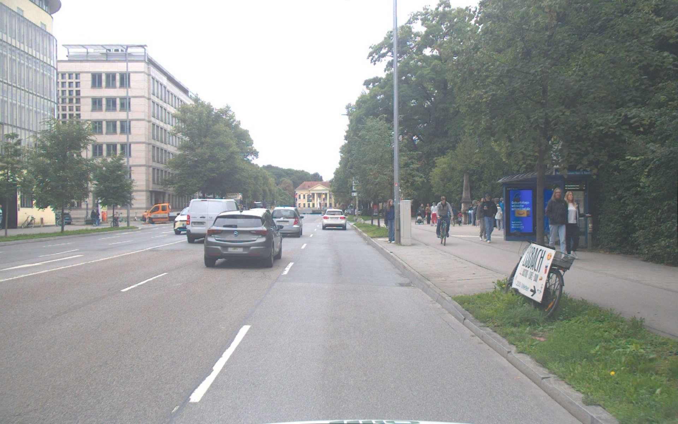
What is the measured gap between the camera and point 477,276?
1172 centimetres

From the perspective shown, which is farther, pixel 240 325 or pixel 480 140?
pixel 480 140

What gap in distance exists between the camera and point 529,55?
8346 mm

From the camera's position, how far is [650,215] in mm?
14541

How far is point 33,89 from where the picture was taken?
4849 cm

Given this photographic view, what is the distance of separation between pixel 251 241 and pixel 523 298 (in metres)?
7.57

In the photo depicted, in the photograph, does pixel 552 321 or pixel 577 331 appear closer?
pixel 577 331

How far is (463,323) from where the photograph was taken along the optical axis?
7.97 meters

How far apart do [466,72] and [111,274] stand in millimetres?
8850

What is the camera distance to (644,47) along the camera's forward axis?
283 inches

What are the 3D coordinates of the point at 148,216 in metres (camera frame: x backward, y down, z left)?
(-66.46, 0.93, 22.79)

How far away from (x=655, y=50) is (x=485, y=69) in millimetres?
2105

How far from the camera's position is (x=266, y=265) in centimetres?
1436

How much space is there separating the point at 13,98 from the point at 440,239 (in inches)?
1524

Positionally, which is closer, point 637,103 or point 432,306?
point 637,103

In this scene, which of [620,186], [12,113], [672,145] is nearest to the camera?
[672,145]

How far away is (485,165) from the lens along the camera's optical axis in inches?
1876

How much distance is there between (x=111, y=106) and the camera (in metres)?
78.6

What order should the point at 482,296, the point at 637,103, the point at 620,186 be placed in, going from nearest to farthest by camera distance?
the point at 637,103, the point at 482,296, the point at 620,186

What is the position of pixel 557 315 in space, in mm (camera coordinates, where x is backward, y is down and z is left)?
(-7529, 1344, -2815)

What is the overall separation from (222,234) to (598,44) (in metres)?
9.30

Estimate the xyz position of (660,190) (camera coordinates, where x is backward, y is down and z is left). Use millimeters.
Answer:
(-13079, -401, -7251)

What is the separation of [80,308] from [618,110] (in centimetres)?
777
